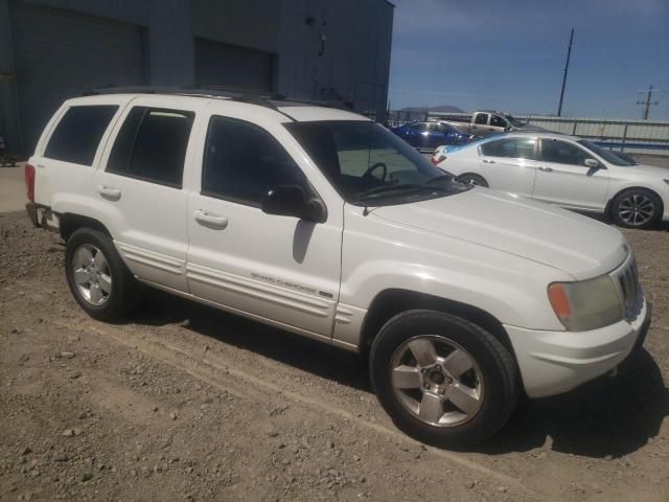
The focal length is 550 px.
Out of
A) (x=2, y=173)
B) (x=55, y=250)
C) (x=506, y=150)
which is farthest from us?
(x=2, y=173)

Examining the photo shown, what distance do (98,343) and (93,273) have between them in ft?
2.14

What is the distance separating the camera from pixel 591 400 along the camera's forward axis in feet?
11.7

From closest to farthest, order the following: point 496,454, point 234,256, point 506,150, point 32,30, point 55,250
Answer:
point 496,454 < point 234,256 < point 55,250 < point 506,150 < point 32,30

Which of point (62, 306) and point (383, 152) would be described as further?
point (62, 306)

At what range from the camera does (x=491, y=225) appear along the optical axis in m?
3.14

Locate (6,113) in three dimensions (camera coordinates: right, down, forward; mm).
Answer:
(-8741, -3667, 14641)

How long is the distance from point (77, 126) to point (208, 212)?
1.81 metres

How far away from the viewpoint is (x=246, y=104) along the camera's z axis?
3740 mm

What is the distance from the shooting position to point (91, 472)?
2742 millimetres

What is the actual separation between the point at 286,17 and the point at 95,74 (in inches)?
419

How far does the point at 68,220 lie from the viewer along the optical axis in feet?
15.0

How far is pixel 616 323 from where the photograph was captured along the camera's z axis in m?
2.84

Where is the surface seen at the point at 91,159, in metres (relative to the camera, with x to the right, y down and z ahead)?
(-1.95, -0.73, 4.41)

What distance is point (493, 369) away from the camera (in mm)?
2762

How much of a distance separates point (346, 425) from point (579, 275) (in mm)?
1548

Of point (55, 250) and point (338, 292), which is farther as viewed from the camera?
point (55, 250)

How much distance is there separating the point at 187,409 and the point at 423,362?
1.46 m

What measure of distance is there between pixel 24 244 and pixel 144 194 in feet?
11.4

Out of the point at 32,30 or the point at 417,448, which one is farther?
the point at 32,30

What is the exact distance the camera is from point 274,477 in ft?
9.07

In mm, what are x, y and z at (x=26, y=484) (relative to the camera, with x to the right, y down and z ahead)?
(-1480, 1123, 2639)

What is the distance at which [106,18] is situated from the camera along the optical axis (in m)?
16.4
